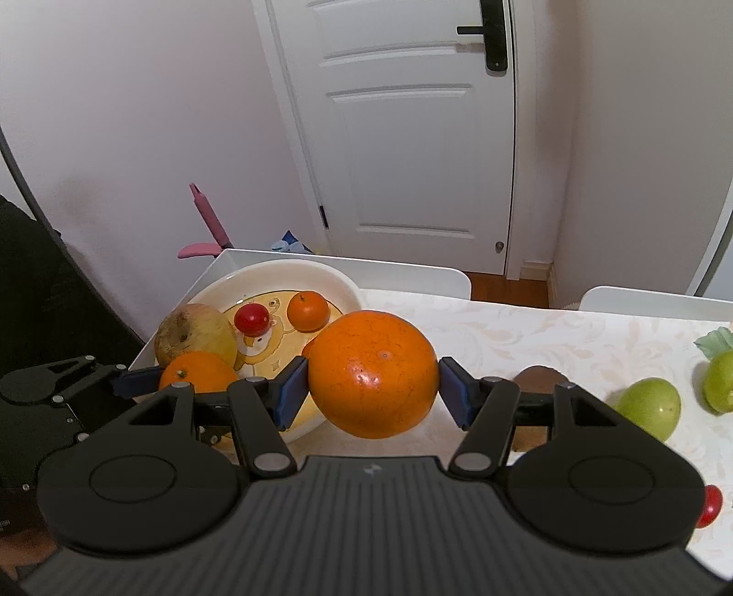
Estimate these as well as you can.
What width must the gripper clear to close on the big orange located at (372, 369)? 5.0 cm
